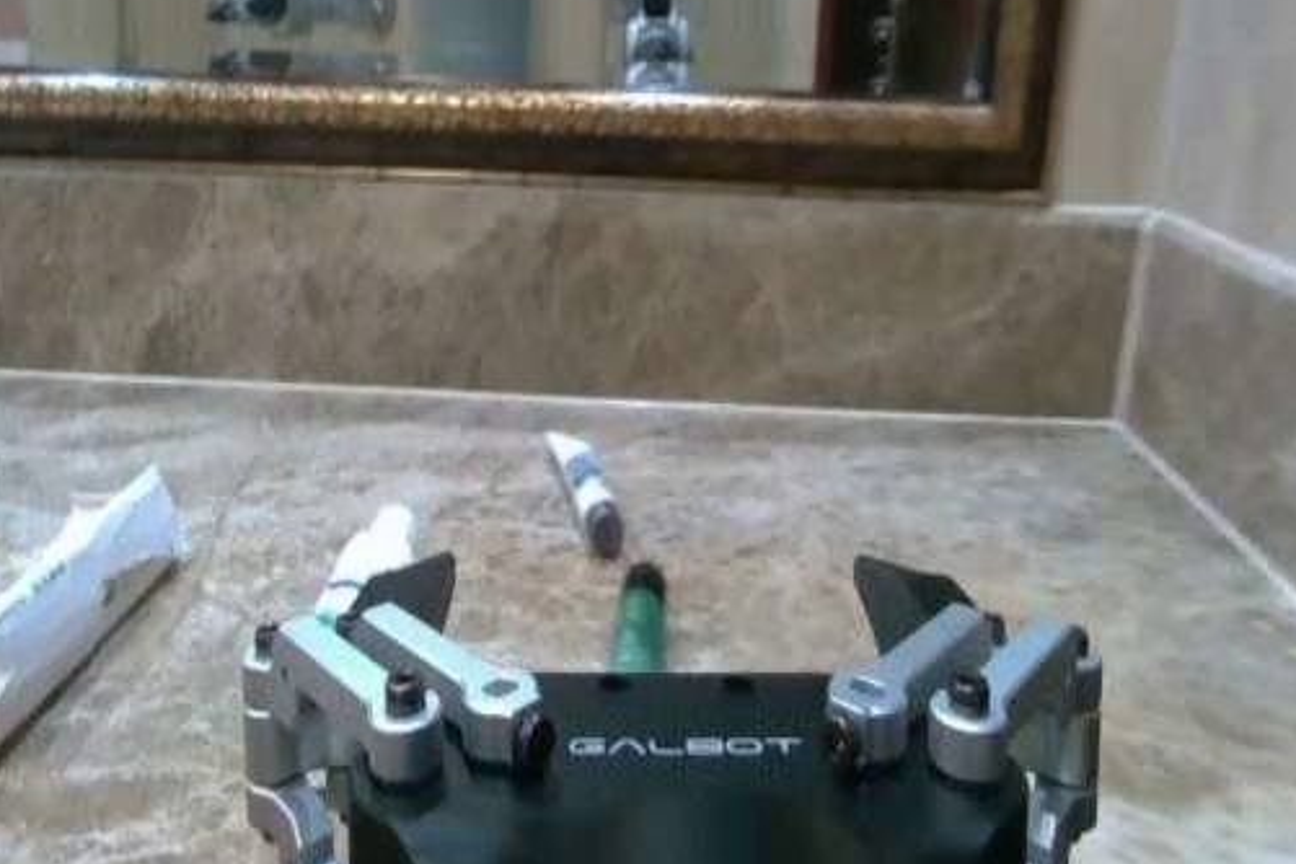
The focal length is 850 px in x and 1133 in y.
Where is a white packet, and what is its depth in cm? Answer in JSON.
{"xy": [120, 547], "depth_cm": 41.5}
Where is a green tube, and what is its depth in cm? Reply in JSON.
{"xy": [642, 614], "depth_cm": 39.7}
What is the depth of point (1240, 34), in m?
0.529
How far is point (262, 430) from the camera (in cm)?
59.4
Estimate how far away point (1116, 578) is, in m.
0.474
